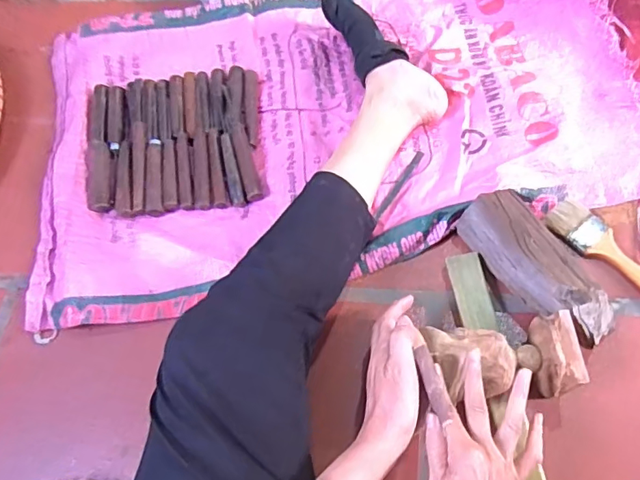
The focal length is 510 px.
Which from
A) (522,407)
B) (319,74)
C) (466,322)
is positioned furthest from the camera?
(319,74)

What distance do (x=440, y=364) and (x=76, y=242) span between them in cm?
47.0

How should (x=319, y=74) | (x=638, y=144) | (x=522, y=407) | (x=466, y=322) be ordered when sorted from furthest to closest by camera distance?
(x=319, y=74)
(x=638, y=144)
(x=466, y=322)
(x=522, y=407)

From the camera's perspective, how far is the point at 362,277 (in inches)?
23.43

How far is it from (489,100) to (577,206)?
19.6 centimetres

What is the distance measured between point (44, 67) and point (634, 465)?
0.97 meters

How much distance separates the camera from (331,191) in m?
0.55

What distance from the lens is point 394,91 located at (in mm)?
643

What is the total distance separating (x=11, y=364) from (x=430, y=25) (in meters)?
0.71

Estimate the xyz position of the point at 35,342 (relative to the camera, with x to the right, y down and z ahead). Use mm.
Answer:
(-320, 119, 629)

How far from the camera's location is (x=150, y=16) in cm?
84.1

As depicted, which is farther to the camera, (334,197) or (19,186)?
(19,186)

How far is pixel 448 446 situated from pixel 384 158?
13.75 inches

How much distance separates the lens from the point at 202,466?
1.327 ft

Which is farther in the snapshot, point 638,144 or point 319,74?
point 319,74

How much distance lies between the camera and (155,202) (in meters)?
0.69

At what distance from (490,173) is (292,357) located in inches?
13.43

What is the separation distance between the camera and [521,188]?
1.945 feet

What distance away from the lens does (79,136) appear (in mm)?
764

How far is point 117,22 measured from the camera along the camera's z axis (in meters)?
0.85

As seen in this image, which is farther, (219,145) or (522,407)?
(219,145)

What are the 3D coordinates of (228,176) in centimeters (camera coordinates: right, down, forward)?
(-11.4, -8.2, 68.0)

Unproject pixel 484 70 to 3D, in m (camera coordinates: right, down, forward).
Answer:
(0.234, -0.240, 0.694)
